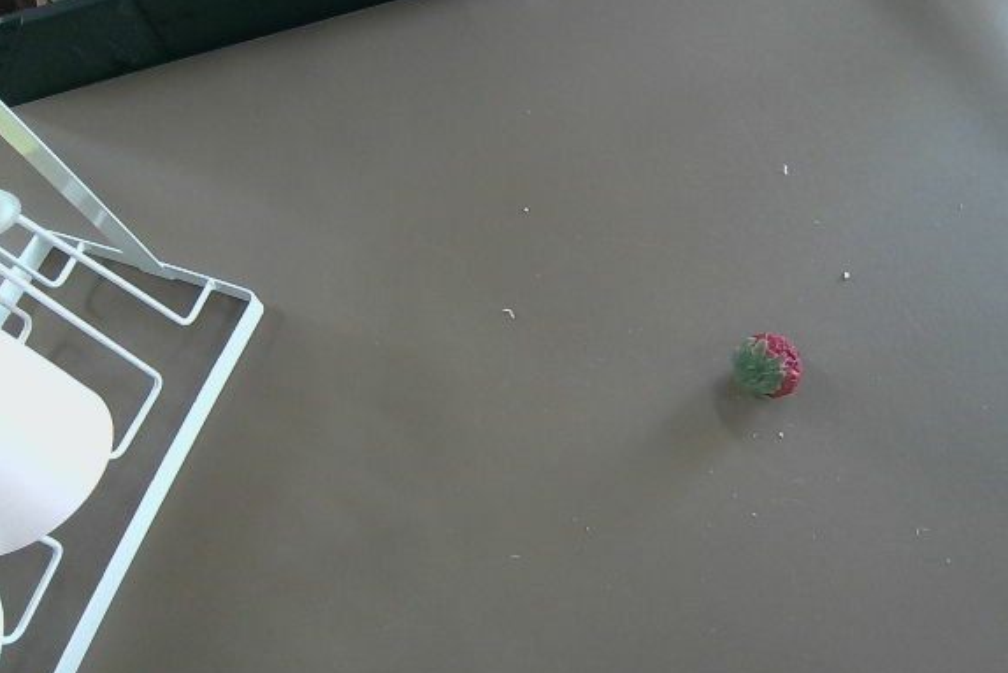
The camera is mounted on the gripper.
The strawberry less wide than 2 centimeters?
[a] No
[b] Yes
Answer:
[a]
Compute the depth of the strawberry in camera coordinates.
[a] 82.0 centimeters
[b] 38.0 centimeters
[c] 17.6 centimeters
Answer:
[b]
